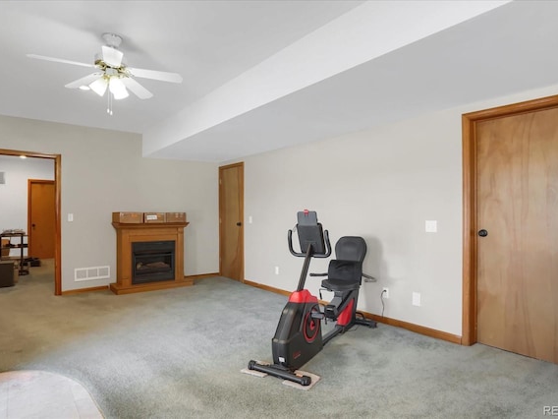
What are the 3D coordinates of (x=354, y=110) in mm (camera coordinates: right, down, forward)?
(703, -920, 3246)

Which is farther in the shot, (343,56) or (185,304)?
(185,304)

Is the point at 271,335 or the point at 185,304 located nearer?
the point at 271,335

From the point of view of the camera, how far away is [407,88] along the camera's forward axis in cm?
265

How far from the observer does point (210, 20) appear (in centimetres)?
242

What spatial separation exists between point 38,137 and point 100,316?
2.81m

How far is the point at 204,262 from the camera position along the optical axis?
656cm

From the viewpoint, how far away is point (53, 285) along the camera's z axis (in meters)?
5.95

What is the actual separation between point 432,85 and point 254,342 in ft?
8.72

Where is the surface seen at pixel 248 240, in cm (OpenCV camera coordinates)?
(-51, 52, 590)

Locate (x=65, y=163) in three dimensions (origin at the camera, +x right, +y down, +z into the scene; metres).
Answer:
(-3.16, -0.68, 5.33)

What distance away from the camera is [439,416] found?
2.05m

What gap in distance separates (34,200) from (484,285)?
9.93 m

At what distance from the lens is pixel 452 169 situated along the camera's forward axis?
3.21 metres

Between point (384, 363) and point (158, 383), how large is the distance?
5.63 feet

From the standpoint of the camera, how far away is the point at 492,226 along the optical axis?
3.08 meters

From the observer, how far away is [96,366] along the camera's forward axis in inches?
112

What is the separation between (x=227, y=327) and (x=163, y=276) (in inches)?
93.2

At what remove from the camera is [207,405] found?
7.32ft

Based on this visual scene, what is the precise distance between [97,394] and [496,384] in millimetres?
2748

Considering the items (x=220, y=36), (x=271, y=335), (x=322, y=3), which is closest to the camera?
(x=322, y=3)

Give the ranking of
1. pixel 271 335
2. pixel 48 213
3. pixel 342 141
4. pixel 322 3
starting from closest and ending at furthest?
1. pixel 322 3
2. pixel 271 335
3. pixel 342 141
4. pixel 48 213
